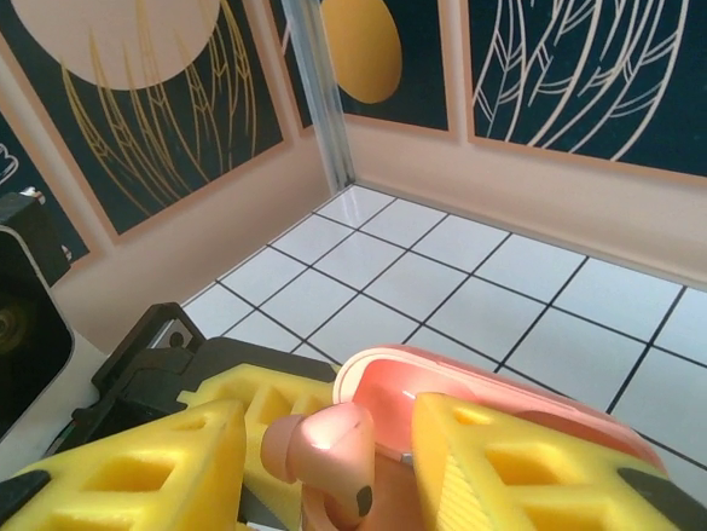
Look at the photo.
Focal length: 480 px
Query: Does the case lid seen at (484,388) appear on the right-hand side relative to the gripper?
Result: yep
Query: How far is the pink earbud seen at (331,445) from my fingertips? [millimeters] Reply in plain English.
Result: The distance from the fingertips to the pink earbud seen at (331,445) is 12 mm.
